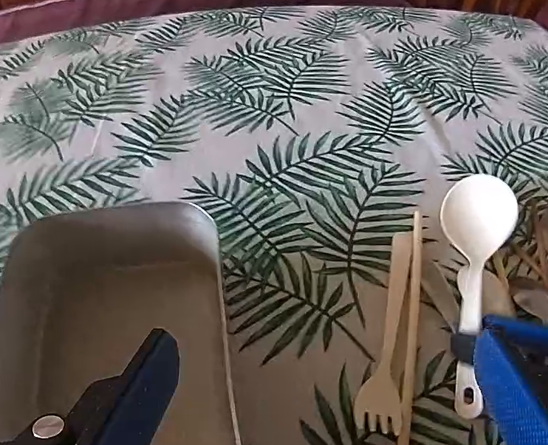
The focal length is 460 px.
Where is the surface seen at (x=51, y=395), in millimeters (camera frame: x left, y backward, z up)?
(126, -218, -95)

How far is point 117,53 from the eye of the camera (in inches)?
19.62

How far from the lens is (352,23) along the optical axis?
558 millimetres

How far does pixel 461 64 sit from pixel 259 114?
0.265m

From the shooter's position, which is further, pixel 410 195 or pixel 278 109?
pixel 278 109

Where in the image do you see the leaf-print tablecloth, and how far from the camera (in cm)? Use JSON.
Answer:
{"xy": [254, 95], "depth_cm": 42.3}

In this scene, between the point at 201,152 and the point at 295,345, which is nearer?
the point at 295,345

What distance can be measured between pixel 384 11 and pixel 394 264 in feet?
1.540

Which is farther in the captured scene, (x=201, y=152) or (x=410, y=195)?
(x=201, y=152)

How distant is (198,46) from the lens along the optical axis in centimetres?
50.1

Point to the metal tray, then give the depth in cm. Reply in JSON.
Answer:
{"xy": [108, 302], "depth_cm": 26.0}

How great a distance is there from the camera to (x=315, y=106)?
16.09 inches

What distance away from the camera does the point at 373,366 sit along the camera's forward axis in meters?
0.234

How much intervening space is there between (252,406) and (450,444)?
0.104 metres

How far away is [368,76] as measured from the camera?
1.485 ft

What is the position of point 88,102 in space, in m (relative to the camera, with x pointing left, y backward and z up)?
(0.190, -0.422, 0.119)

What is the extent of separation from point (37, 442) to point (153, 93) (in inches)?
15.80

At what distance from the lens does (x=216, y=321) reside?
0.832ft

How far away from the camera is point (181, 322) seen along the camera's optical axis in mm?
252
